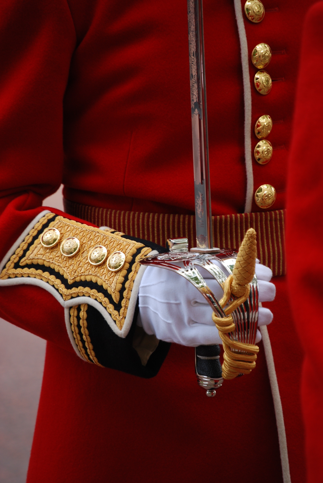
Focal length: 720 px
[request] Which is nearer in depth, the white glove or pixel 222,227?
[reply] the white glove
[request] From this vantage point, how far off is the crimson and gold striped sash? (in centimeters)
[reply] 73.5 centimetres
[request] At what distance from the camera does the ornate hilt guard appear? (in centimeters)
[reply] 55.9 centimetres
